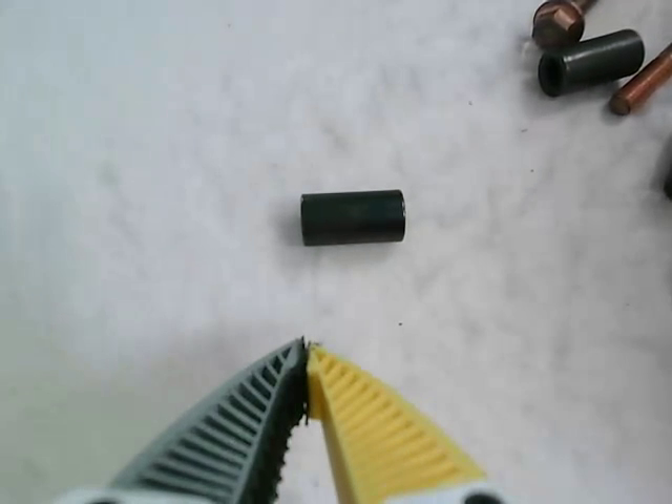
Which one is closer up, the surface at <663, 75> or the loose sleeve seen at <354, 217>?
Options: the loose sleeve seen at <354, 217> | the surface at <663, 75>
the loose sleeve seen at <354, 217>
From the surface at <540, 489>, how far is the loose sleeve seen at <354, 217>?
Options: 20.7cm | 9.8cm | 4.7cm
9.8cm
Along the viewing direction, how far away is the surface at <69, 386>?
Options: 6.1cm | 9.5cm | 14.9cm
14.9cm
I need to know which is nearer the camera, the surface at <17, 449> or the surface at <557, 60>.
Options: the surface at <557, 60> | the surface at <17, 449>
the surface at <17, 449>
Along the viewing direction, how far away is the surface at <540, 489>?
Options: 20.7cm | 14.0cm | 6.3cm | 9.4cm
14.0cm
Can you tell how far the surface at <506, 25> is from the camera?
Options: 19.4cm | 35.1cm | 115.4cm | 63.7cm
19.4cm
